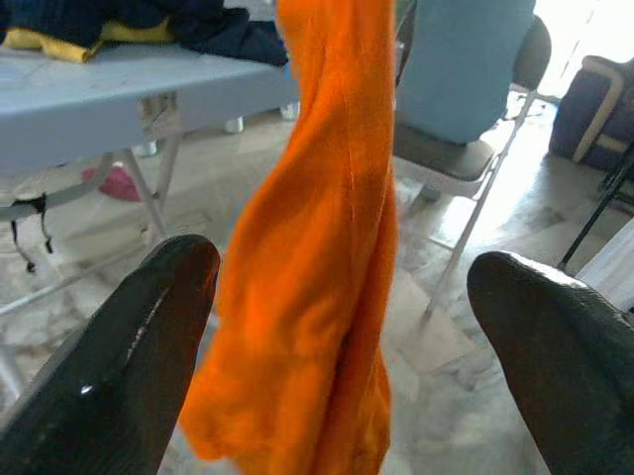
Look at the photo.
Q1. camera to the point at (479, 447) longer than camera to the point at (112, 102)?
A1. yes

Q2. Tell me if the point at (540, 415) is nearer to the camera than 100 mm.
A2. yes

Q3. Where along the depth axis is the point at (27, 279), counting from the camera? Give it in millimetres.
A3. 1030 mm

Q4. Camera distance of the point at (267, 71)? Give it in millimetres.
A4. 377 mm

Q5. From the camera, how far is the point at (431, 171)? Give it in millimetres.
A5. 953 mm

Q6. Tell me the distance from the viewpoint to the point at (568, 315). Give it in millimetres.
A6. 69 mm

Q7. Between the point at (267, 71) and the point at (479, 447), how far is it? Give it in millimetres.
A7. 883 mm

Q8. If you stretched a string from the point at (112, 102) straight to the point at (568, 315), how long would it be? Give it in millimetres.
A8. 303 mm

